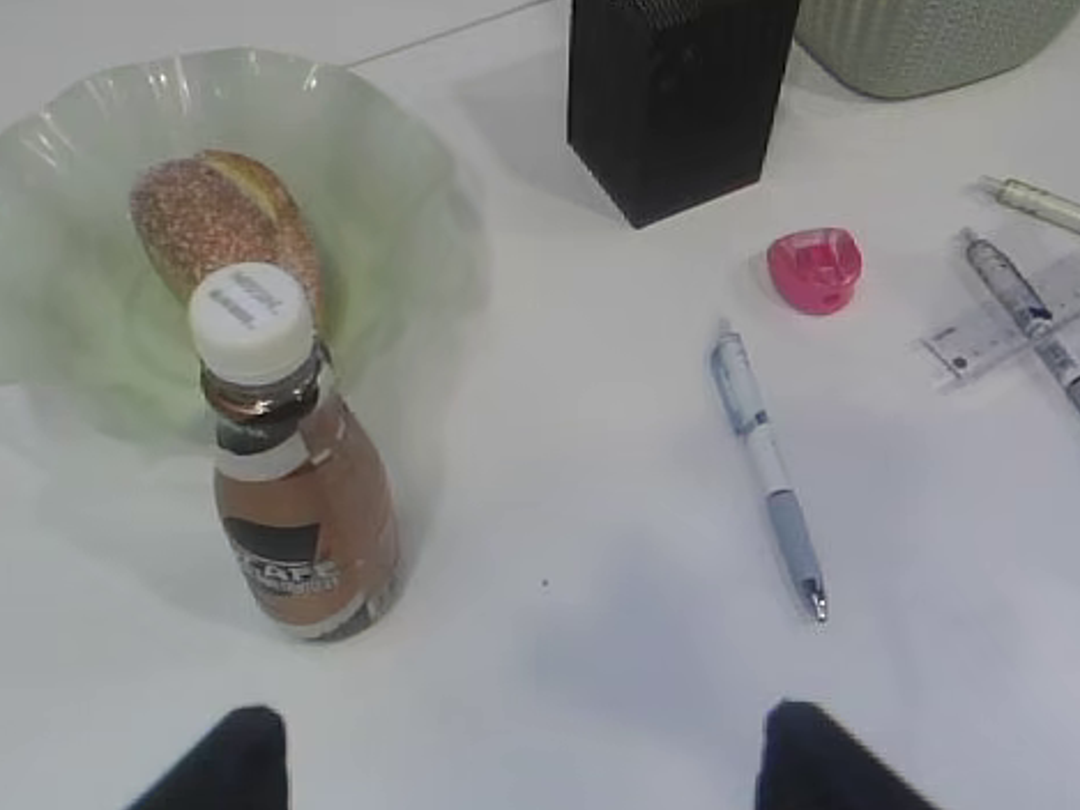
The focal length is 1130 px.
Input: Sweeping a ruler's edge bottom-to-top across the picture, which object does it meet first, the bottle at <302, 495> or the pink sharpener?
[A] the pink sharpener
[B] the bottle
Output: [B]
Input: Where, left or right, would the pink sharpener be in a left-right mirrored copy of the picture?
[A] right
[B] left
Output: [B]
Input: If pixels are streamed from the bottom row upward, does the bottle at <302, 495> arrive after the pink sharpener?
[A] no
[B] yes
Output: [A]
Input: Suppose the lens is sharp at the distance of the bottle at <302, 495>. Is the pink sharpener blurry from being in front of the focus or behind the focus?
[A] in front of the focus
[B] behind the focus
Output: [B]
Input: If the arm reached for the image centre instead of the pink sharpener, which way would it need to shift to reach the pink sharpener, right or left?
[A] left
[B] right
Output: [B]
